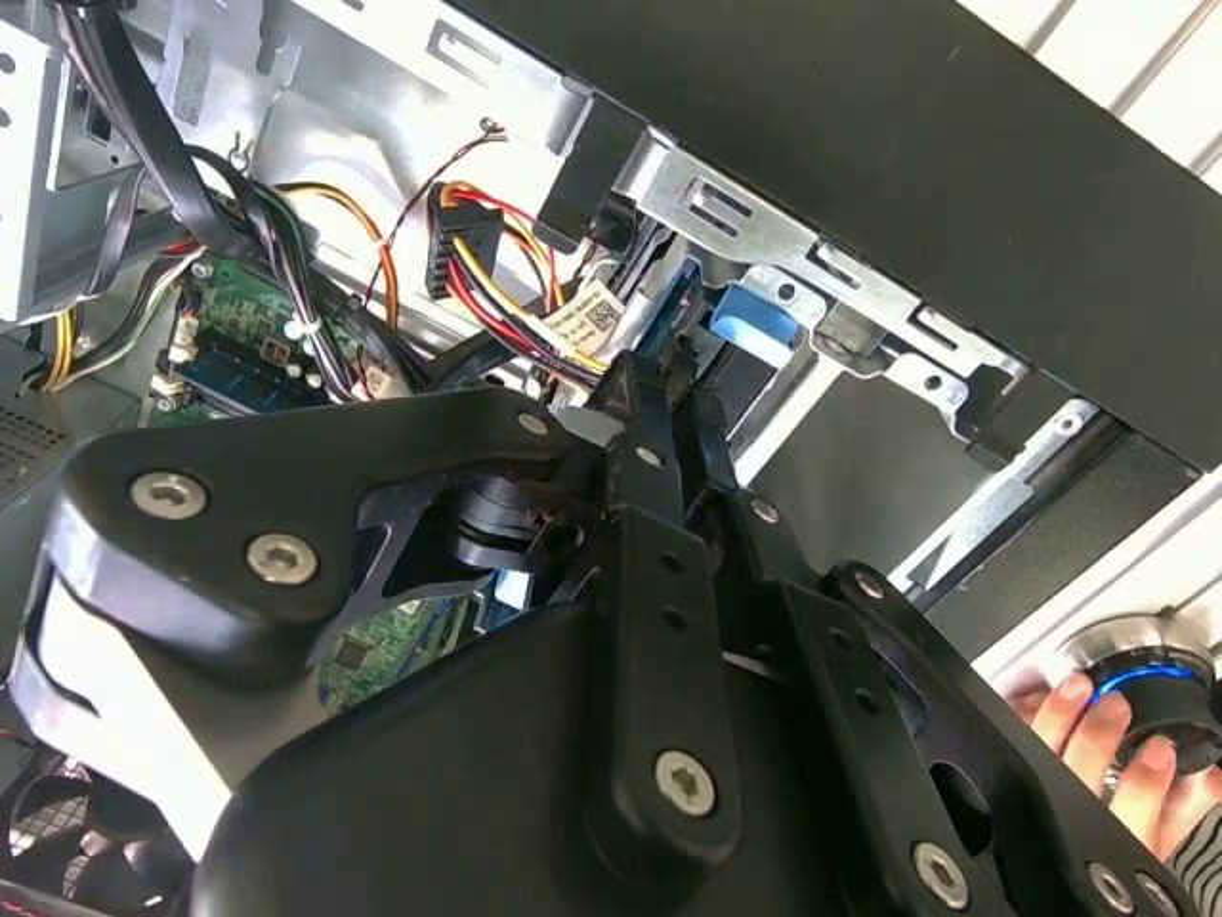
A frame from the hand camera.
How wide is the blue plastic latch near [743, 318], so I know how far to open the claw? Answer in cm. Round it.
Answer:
Close to 1 cm.
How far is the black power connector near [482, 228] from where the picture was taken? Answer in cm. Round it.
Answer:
Its depth is about 17 cm.
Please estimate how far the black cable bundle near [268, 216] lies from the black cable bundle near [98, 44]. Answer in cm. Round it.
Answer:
~8 cm
